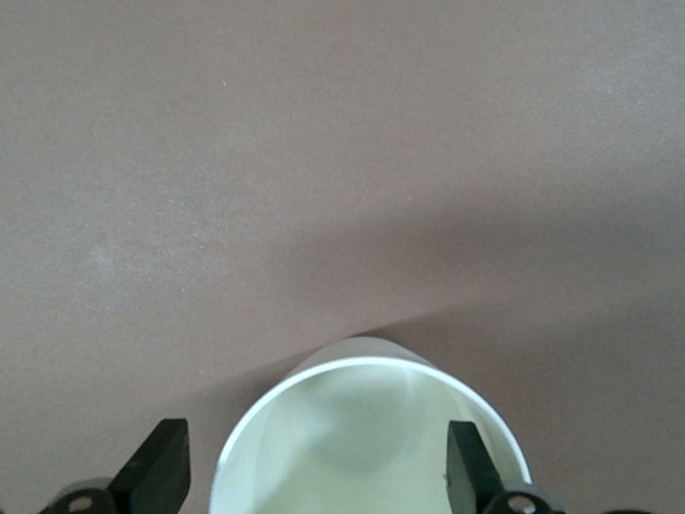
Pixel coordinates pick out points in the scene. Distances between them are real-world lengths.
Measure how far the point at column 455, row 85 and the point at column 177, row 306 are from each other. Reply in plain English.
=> Straight-line distance, the point at column 455, row 85 to the point at column 177, row 306: 13.5cm.
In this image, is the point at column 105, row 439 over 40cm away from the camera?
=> no
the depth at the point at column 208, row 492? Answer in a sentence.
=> Looking through the camera, the point at column 208, row 492 is about 21.3cm away.
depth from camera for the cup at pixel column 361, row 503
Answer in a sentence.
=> In camera coordinates, the cup at pixel column 361, row 503 has a depth of 19.2cm.
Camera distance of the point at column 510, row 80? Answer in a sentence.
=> The point at column 510, row 80 is at a depth of 20.6cm.
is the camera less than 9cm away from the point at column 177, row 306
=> no
